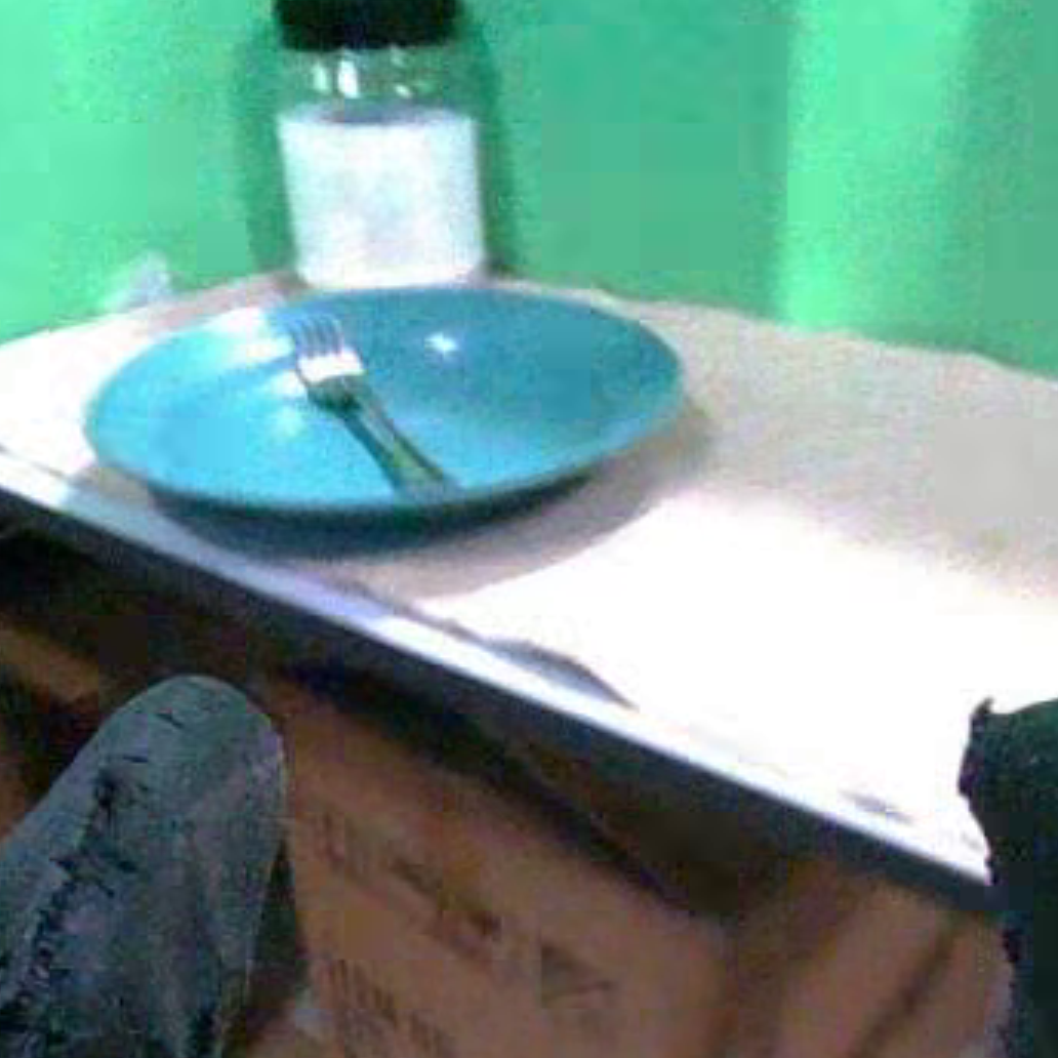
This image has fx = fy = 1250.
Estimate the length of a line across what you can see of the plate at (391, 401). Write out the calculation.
Physical size ≈ 21.6 cm
Edge pixels: (86, 420), (679, 385)
Size in the image = √((679 - 86)² + (420 - 385)²) = 594 px
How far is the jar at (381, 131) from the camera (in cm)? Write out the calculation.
Physical size ≈ 10.1 cm
Edge pixels: (278, 136), (477, 127)
Size in the image = √((477 - 278)² + (136 - 127)²) = 199 px
Distance from the camera = focal length · physical size / size in the image = 1250 · 10.1 / 199 = 63.4 cm
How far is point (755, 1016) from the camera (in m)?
0.588
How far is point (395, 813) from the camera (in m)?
0.657
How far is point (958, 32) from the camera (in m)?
0.498
